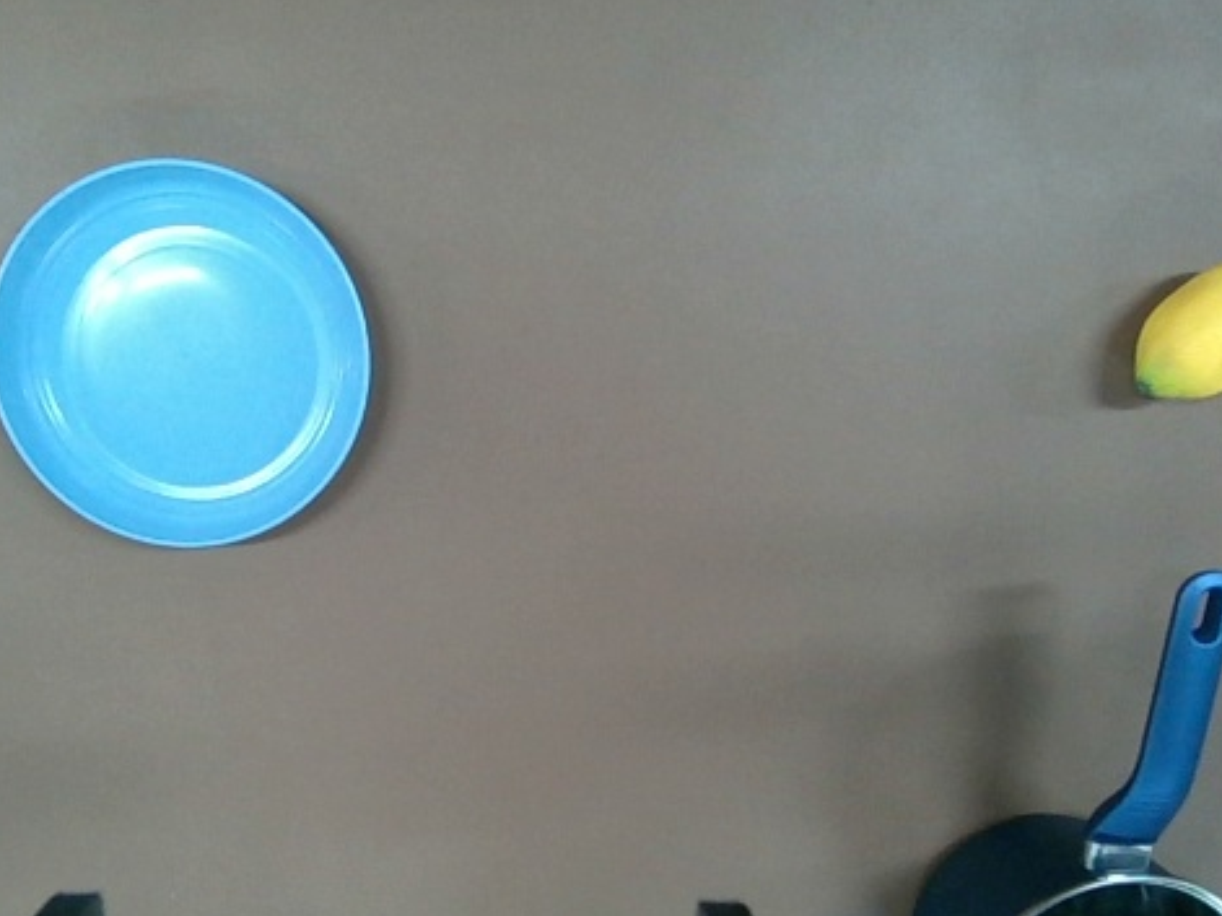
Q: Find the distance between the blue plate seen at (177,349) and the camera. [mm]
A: 541 mm.
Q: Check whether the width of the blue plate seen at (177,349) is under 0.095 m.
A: No.
